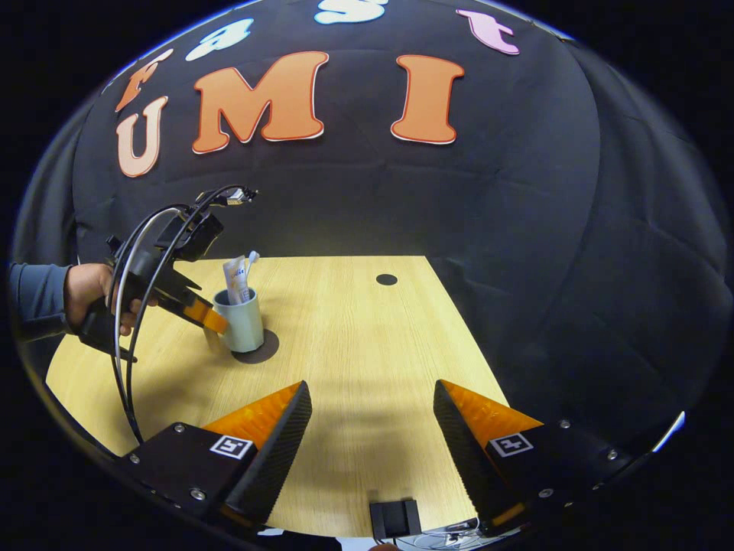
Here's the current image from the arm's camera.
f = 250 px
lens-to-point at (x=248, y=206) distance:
519 mm
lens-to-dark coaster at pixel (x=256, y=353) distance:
340 mm
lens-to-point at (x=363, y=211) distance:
545 mm
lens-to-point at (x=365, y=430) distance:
234 mm
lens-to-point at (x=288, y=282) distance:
529 mm
